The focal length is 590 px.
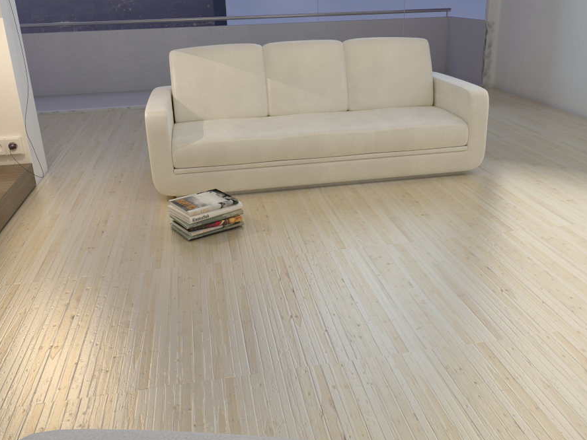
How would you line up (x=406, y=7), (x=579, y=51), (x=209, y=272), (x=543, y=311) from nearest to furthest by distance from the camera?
(x=543, y=311) < (x=209, y=272) < (x=579, y=51) < (x=406, y=7)

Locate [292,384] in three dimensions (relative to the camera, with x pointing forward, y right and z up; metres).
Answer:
(1.94, 0.00, -0.54)

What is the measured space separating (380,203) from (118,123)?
3.33 meters

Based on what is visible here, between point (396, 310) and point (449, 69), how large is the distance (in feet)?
17.2

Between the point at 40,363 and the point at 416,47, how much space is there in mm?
3264

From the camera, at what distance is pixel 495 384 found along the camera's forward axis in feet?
6.19

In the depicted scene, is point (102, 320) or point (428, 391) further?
point (102, 320)

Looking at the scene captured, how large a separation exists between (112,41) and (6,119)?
12.2 ft

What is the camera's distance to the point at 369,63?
413 cm

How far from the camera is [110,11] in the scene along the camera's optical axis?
1102cm

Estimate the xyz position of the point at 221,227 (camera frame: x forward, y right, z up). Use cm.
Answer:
(313, -38, -4)

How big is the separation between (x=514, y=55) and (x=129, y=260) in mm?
5273

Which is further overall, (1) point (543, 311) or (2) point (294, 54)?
(2) point (294, 54)

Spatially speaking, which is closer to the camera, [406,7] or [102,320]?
[102,320]

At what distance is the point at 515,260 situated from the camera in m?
2.70

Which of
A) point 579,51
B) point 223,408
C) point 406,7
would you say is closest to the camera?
point 223,408

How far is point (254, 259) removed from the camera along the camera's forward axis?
283cm

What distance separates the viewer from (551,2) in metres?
5.70

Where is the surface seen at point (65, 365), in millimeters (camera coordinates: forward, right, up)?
(2090, -799, -509)

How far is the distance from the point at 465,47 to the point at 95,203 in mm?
4929

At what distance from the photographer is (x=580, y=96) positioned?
5.40m

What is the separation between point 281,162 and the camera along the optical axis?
3.65 metres

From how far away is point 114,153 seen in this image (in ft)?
15.6
